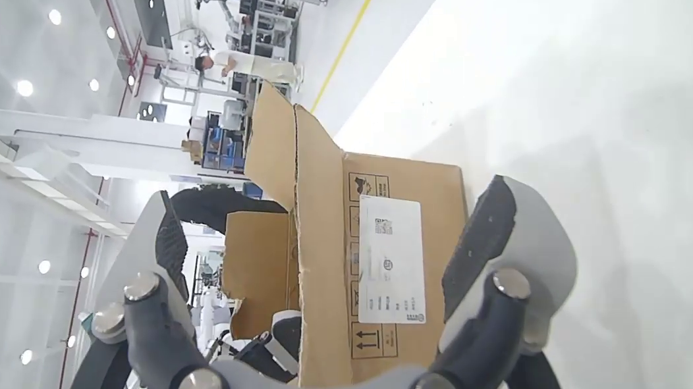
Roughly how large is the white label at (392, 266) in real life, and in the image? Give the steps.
True size ≈ 11.9 cm
Edges: (392, 198), (392, 323)
Apparent size = 323 − 198 = 125 px
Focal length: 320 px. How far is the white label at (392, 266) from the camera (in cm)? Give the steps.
Distance from the camera = focal length × true size / apparent size = 320 × 11.9 / 125 = 30.5 cm
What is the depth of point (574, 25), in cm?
26.2
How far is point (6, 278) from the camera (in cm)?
553.5
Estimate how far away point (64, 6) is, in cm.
611.1
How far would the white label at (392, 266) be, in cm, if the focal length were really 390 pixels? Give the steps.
Distance from the camera = focal length × true size / apparent size = 390 × 11.9 / 125 = 37.1 cm
